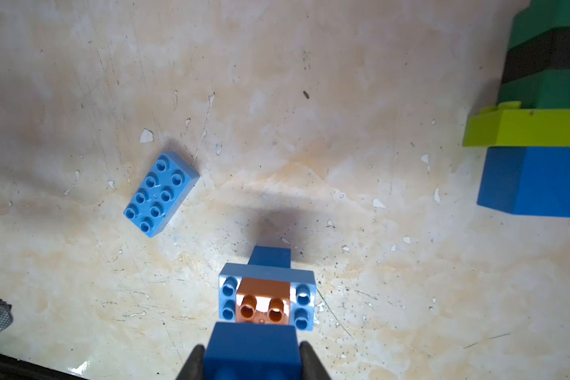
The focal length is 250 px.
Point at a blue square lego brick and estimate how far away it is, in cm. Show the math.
Pixel: (170, 180)
Edges: (142, 181), (178, 206)
Apparent span = √((178 − 142)² + (206 − 181)²) = 44 px
Physical span ≈ 3.4 cm
Distance from the camera = focal length × physical span ÷ apparent span = 250 × 3.4 ÷ 44 = 19.3 cm
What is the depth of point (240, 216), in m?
0.217
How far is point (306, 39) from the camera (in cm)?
18.2
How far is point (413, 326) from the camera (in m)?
0.210
